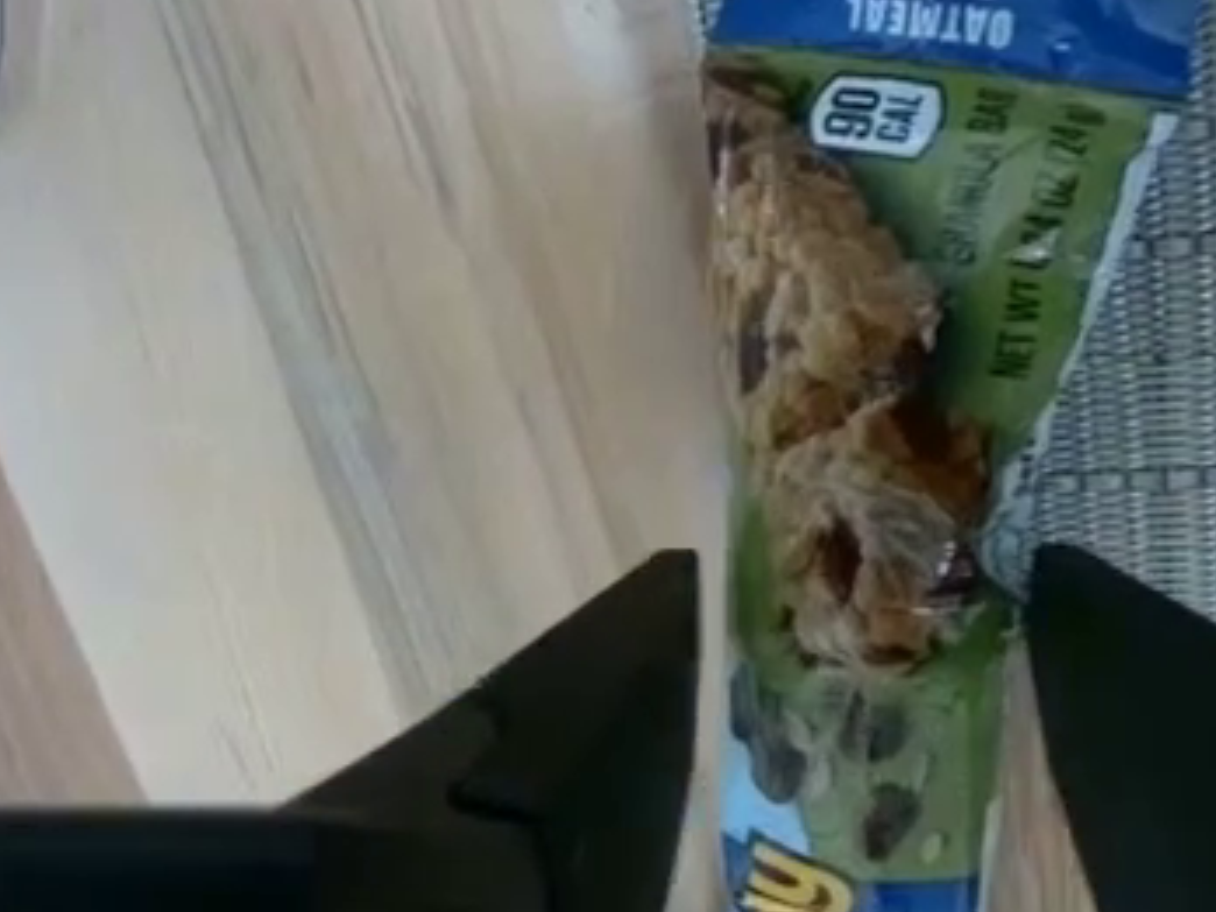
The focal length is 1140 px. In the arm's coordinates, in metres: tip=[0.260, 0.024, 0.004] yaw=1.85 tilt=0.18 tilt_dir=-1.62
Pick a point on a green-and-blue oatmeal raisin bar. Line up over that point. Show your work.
Green-and-blue oatmeal raisin bar: pixel (868, 431)
Spot straight below the gripper: (874, 603)
Offset right in the picture ≈ 0.000 m
Offset up in the picture ≈ 0.023 m
Picture right, in the arm's axes = (cos(yaw), sin(yaw)) = (cos(1.85), sin(1.85)) = (-0.276, 0.961)
Picture up, in the arm's axes = (-sin(yaw), cos(yaw)) = (-0.961, -0.276)
Move = offset right · picture right + offset up · picture up = 0.000 · (-0.276, 0.961) + 0.023 · (-0.961, -0.276) = (-0.022, -0.006) m
Goal = tip + move = (0.260, 0.024) + (-0.022, -0.006) = (0.238, 0.018) m
Length of the move = √((-0.022)² + (-0.006)²) = 0.023 m
Lined up before moving (within 0.02 m)? 0.023 ≥ 0.02, so no
